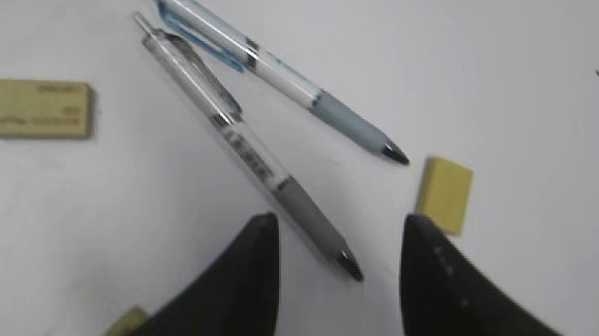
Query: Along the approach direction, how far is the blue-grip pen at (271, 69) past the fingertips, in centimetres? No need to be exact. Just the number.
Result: 12
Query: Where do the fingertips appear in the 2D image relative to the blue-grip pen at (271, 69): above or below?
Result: Below.
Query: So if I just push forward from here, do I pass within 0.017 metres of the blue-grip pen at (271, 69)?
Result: No.
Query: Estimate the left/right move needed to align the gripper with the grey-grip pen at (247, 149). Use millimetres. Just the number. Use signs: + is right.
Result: -39
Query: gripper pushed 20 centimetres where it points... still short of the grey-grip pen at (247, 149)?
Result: No.
